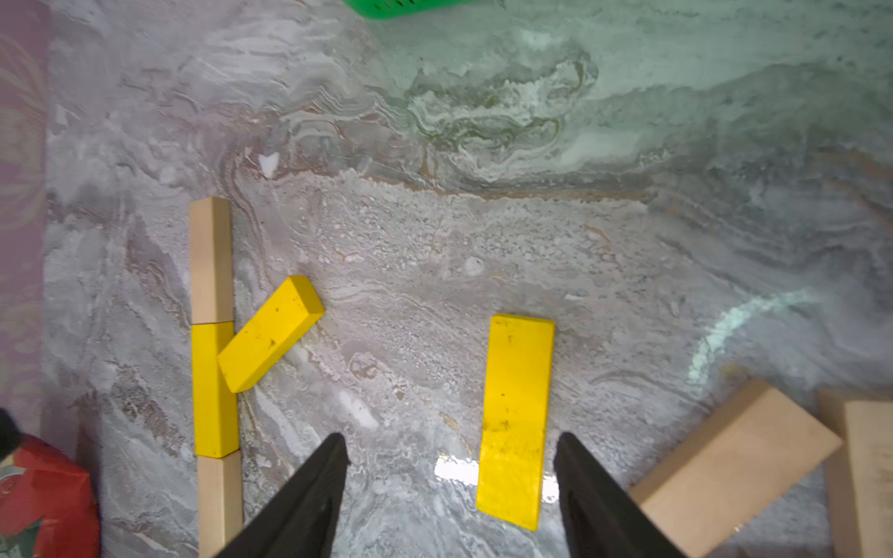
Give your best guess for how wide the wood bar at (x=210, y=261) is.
Roughly 3.3 cm.
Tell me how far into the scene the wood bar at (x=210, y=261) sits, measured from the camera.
Roughly 23.6 cm.
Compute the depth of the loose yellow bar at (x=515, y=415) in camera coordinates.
Roughly 15.1 cm.
